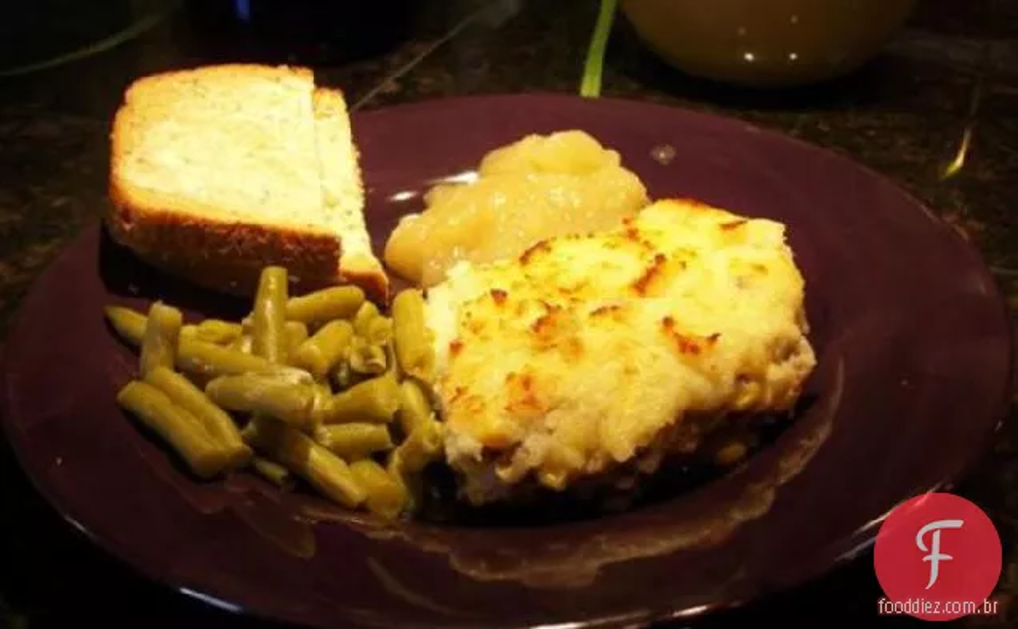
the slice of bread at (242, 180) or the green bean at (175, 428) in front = green bean
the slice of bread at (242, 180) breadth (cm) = 9.6
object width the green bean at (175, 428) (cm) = 0.9
